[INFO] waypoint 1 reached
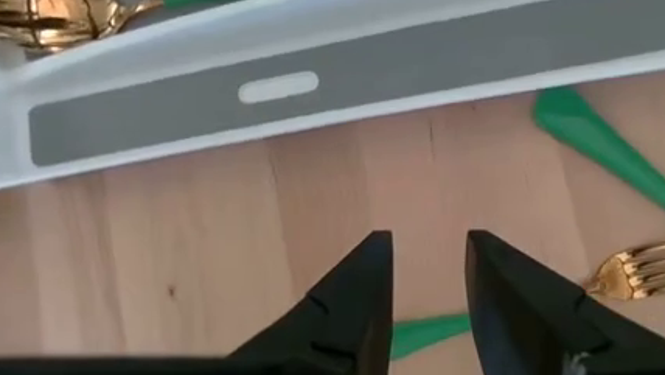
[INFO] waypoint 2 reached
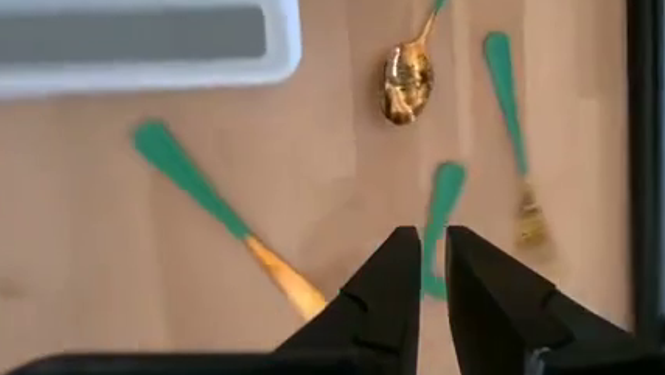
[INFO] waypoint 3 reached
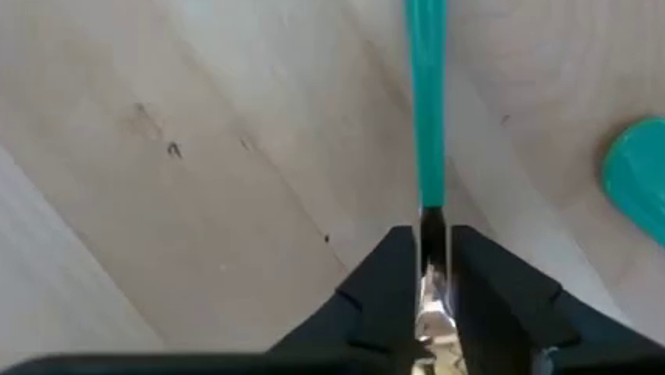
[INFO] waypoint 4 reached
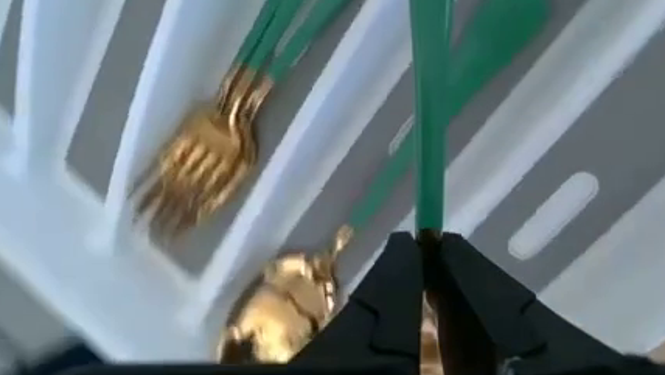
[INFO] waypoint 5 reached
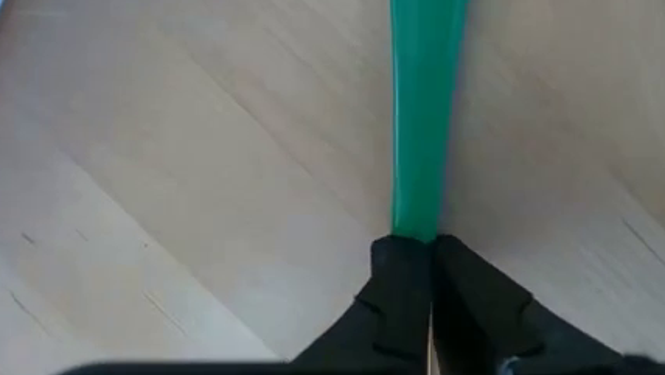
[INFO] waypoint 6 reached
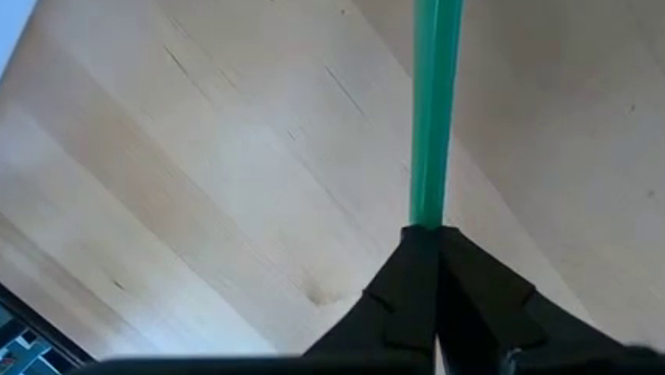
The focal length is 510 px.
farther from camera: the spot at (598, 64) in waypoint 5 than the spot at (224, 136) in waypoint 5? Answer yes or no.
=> No
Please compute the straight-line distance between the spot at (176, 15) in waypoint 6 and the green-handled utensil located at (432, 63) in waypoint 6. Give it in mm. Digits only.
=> 79
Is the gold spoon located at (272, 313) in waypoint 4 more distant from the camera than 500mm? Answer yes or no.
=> No
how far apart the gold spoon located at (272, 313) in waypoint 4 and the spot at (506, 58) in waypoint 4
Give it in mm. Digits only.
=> 136
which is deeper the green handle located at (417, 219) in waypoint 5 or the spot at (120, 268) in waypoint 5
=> spot at (120, 268) in waypoint 5
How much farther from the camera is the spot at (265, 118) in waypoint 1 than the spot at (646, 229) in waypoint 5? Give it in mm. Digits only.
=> 187
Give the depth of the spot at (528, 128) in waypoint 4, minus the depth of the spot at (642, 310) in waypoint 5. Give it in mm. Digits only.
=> 86
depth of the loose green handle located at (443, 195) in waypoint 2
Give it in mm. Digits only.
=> 383
